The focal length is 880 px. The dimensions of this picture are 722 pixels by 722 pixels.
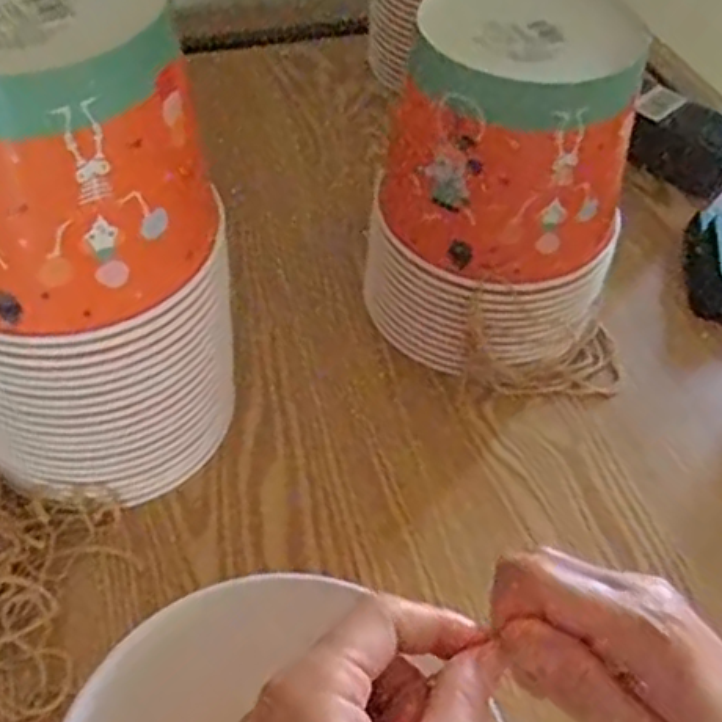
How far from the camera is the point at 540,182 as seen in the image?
498mm

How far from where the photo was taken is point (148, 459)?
500 mm

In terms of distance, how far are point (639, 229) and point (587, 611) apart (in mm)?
482

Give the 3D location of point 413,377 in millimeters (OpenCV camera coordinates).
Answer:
(35, 11, 606)

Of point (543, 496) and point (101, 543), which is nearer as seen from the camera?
point (101, 543)

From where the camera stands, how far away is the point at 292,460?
0.557 metres

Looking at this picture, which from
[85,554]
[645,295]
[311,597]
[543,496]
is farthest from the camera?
[645,295]

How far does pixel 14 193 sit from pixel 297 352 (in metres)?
0.278

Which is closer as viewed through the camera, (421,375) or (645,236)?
(421,375)

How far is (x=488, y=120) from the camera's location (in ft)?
1.570

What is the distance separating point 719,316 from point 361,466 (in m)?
0.298

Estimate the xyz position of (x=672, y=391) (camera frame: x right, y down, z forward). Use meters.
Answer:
(0.212, 0.020, 0.620)

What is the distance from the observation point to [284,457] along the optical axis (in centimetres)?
55.7

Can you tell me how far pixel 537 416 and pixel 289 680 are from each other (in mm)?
368

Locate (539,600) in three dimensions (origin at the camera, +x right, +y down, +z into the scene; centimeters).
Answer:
(5.7, 7.6, 29.3)

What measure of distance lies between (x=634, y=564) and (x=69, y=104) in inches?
15.77

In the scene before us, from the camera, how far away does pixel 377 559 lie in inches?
20.52

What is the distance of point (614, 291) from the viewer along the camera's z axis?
662 millimetres

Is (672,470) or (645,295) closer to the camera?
(672,470)

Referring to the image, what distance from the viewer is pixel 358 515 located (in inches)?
21.12

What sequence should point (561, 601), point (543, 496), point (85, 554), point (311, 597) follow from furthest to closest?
point (543, 496)
point (85, 554)
point (311, 597)
point (561, 601)

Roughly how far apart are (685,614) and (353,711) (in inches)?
4.55

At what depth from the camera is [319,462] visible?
0.558 m
